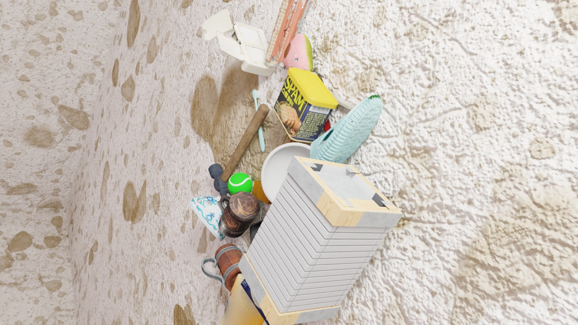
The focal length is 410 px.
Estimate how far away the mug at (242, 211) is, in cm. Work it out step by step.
Edges: (238, 192), (238, 237)
Physical size ≈ 11.5 cm
Apparent size = 237 − 192 = 45 px
Distance = focal length × physical size ÷ apparent size = 410 × 11.5 ÷ 45 = 104.8 cm
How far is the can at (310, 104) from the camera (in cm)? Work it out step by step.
Edges: (315, 73), (290, 139)
Physical size ≈ 15.2 cm
Apparent size = √((315 − 290)² + (139 − 73)²) = 71 px
Distance = focal length × physical size ÷ apparent size = 410 × 15.2 ÷ 71 = 87.8 cm
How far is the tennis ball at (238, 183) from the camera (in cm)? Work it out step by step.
Edges: (227, 183), (253, 183)
Physical size ≈ 6.9 cm
Apparent size = 253 − 227 = 26 px
Distance = focal length × physical size ÷ apparent size = 410 × 6.9 ÷ 26 = 108.8 cm
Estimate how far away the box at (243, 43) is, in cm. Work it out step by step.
Edges: (210, 16), (275, 69)
Physical size ≈ 21.1 cm
Apparent size = √((275 − 210)² + (69 − 16)²) = 84 px
Distance = focal length × physical size ÷ apparent size = 410 × 21.1 ÷ 84 = 103.0 cm
